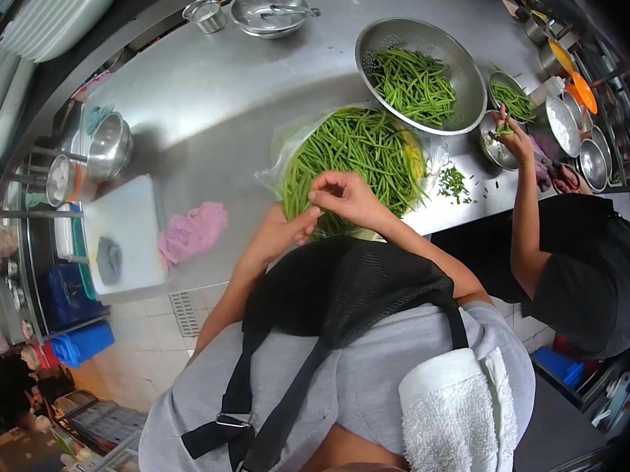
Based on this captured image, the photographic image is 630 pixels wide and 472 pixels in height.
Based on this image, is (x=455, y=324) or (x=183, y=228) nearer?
(x=455, y=324)

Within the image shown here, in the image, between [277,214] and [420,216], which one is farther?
[420,216]

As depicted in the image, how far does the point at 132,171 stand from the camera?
0.672 metres

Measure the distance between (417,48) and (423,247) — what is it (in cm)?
57.4

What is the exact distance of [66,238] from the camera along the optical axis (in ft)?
4.502

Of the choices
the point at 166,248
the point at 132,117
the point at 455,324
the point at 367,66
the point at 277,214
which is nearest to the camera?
the point at 455,324

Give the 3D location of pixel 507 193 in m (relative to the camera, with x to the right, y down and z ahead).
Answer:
(0.570, -0.123, 0.567)

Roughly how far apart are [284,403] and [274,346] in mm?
67

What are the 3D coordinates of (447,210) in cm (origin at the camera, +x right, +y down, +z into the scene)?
(34.4, -6.7, 58.1)

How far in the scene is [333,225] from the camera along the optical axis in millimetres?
552

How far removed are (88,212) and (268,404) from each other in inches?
40.28

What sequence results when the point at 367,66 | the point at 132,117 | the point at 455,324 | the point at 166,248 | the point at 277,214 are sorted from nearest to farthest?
1. the point at 455,324
2. the point at 277,214
3. the point at 367,66
4. the point at 166,248
5. the point at 132,117

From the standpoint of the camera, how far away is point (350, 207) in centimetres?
36.9

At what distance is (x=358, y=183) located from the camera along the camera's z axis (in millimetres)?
371

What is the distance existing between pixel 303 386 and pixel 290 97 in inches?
25.67

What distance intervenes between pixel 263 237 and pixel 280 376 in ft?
0.777

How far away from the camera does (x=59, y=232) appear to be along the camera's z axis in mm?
1405

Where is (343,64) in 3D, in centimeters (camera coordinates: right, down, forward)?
(9.4, -48.4, 58.4)

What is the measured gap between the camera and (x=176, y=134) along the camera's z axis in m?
0.641

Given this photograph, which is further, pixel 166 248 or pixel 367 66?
pixel 166 248

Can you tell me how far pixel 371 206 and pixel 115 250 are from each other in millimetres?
801

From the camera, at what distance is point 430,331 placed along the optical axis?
19.2cm

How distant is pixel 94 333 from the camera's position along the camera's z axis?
1551 millimetres
